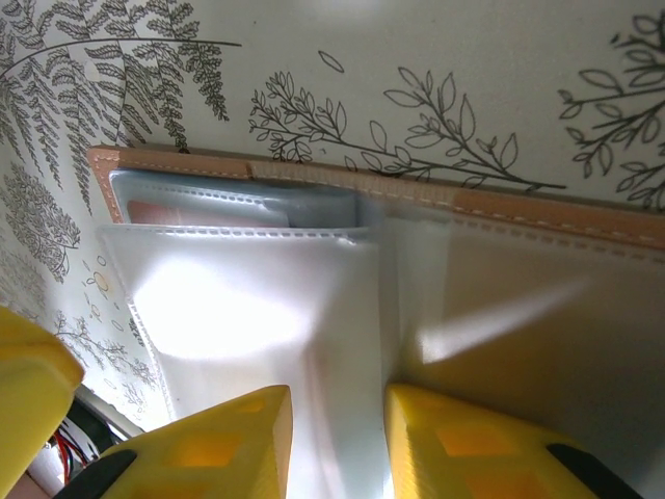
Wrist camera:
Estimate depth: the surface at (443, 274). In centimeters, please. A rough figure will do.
about 7 cm
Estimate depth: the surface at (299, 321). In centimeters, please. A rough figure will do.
about 9 cm
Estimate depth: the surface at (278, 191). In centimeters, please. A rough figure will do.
about 8 cm
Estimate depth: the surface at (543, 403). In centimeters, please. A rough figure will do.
about 7 cm
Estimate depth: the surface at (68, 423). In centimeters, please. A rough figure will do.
about 28 cm
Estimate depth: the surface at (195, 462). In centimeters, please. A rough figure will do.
about 7 cm
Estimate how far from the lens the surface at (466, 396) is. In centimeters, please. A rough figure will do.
about 8 cm
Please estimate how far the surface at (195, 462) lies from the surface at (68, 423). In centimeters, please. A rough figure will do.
about 28 cm
